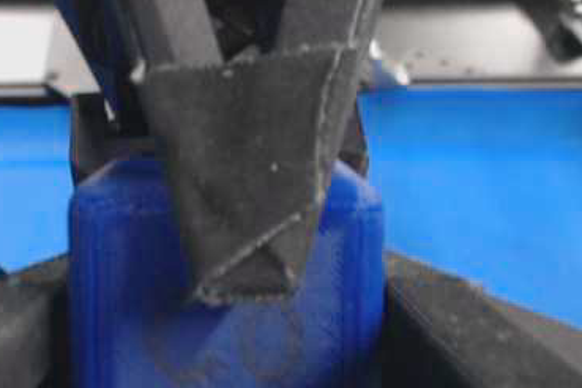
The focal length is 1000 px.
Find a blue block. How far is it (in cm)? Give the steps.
Location: (186, 387)
Edges: (71, 316), (380, 316)
Span in pixels = 380 − 71 = 309 px
Real span ≈ 4.0 cm
Distance from the camera = focal length × real span ÷ span in pixels = 1000 × 4.0 ÷ 309 = 12.9 cm
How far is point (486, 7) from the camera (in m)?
0.785
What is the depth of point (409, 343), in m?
0.131
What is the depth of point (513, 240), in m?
0.592
